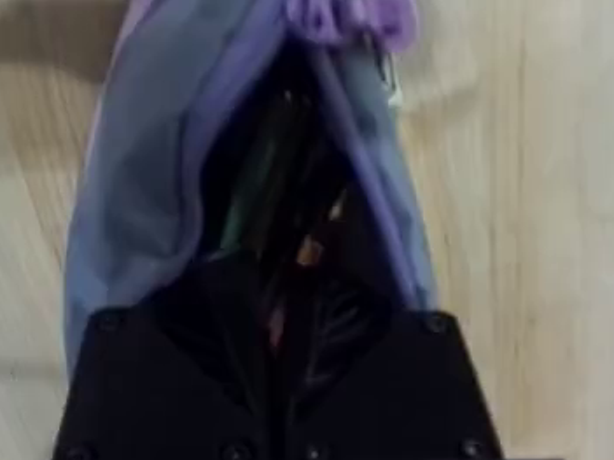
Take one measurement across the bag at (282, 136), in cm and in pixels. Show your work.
True span ≈ 8.9 cm
Endpoints: (90, 150), (394, 129)
Span in pixels = √((394 − 90)² + (150 − 129)²) = 305 px
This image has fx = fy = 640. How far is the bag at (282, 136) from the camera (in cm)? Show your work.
Distance = focal length × true span ÷ span in pixels = 640 × 8.9 ÷ 305 = 18.7 cm
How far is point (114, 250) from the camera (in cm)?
18.6
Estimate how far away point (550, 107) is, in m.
0.27
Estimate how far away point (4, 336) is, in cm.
25.6
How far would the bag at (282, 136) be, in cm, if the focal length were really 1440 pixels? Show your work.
Distance = focal length × true span ÷ span in pixels = 1440 × 8.9 ÷ 305 = 42.0 cm
